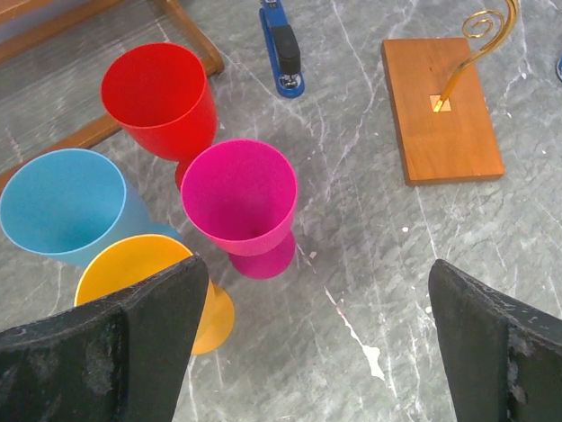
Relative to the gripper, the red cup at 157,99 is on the left.
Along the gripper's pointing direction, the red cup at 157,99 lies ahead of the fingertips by 23.5 cm.
